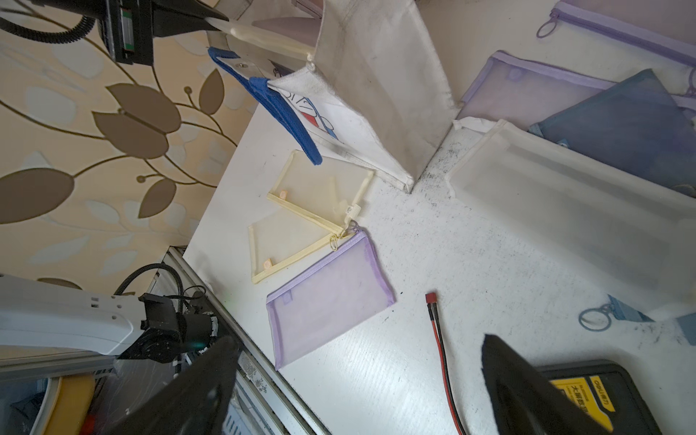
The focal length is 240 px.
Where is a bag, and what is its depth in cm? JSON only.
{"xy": [339, 292], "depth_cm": 38.7}
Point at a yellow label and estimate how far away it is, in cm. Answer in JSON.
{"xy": [595, 379], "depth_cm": 21.4}
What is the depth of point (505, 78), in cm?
35.3
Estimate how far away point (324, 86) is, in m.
0.20
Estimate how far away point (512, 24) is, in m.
0.37
